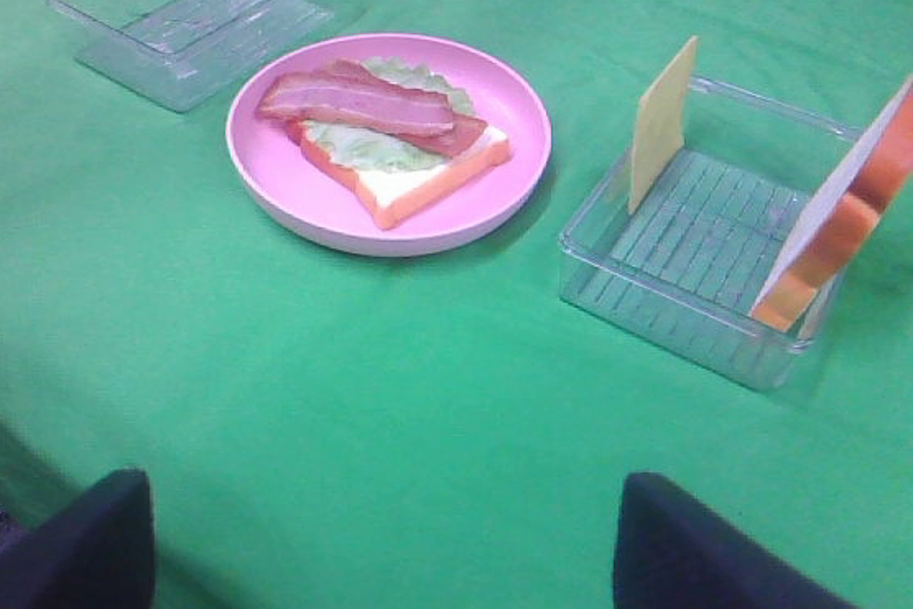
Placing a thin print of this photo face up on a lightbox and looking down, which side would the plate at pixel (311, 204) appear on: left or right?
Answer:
Left
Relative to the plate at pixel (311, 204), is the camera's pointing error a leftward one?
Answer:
No
